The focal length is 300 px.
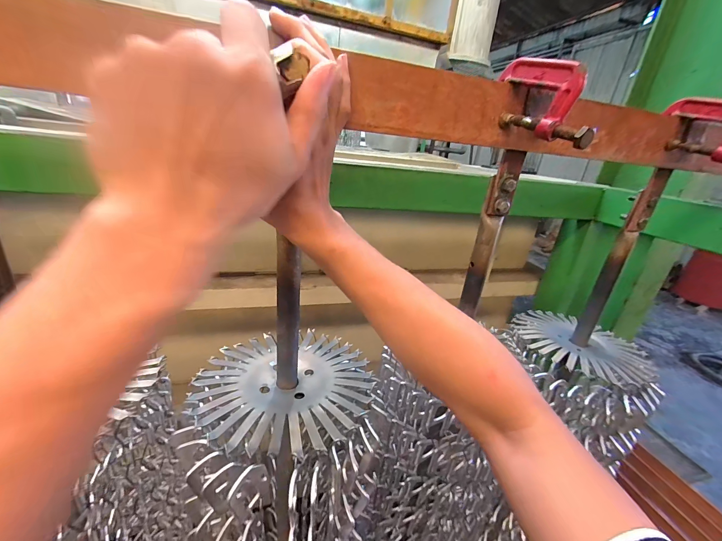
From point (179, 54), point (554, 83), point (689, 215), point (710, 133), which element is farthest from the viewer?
point (689, 215)

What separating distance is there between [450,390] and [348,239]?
0.146 metres

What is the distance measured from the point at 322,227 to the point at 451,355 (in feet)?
0.464

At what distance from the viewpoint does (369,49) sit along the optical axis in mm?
1664

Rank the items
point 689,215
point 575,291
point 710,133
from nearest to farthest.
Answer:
point 710,133
point 689,215
point 575,291

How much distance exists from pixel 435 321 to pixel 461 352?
2.9 cm

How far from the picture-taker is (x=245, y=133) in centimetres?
14.3

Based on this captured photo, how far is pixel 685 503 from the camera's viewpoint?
1251mm

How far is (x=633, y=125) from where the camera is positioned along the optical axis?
35.4 centimetres

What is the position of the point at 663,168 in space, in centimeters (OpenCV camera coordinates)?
(42.3, -14.3, 42.5)

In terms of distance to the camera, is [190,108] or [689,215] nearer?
[190,108]

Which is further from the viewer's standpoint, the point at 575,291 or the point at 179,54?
the point at 575,291

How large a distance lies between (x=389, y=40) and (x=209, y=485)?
2.037 m

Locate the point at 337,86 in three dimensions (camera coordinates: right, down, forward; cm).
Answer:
(-1.8, -14.2, 23.5)

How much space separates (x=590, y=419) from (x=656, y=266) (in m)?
0.695

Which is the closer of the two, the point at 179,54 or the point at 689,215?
the point at 179,54

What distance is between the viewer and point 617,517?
0.185m

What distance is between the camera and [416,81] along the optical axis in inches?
10.88

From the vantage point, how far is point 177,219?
5.47 inches

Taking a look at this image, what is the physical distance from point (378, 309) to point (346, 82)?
18.7cm

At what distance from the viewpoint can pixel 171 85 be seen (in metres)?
0.126

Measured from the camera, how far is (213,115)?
134 millimetres

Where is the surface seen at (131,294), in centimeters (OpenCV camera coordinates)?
(-9.9, 1.1, 13.1)
